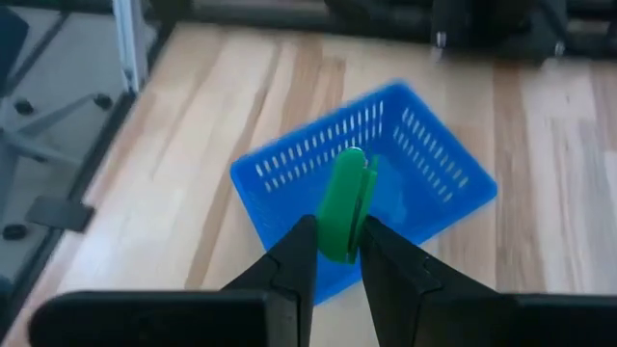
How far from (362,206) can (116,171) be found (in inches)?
11.22

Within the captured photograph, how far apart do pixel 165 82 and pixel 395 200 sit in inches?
10.81

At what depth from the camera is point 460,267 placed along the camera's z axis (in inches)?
9.37

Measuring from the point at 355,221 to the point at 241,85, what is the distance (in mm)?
268

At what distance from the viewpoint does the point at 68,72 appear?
148.7 centimetres

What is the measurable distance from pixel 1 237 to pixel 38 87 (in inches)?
63.84

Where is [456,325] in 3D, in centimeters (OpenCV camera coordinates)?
(2.2, 2.3, 4.8)

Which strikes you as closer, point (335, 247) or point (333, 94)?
point (335, 247)

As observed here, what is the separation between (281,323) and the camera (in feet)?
0.143

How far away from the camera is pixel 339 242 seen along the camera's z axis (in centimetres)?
10.5

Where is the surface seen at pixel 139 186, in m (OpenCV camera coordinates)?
(-0.160, 0.010, 0.292)

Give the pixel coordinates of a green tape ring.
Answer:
(342,198)

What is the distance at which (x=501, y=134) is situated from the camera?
0.281 metres

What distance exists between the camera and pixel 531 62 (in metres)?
0.311

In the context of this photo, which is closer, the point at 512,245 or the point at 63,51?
the point at 512,245

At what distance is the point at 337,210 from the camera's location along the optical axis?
104 mm

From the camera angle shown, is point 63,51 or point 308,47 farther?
point 63,51

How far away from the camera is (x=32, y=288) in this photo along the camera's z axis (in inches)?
10.25
